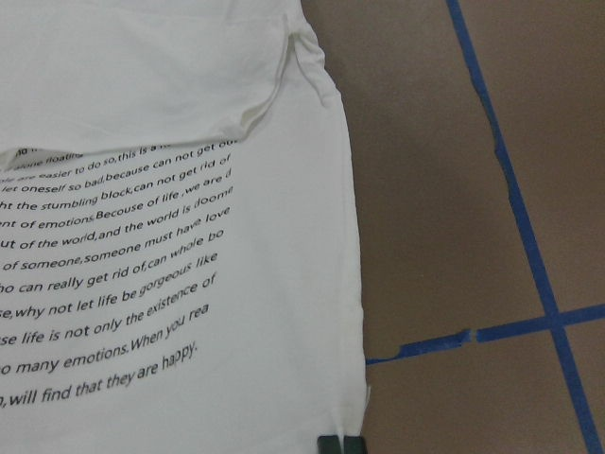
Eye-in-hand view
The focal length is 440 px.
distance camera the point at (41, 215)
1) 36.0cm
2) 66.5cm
1
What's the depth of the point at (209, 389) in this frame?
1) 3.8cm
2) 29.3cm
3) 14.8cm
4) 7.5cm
2
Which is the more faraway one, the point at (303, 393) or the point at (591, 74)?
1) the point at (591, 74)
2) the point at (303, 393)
1
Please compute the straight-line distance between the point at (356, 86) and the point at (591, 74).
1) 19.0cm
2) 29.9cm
1
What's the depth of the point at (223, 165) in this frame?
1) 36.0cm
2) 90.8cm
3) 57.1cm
1
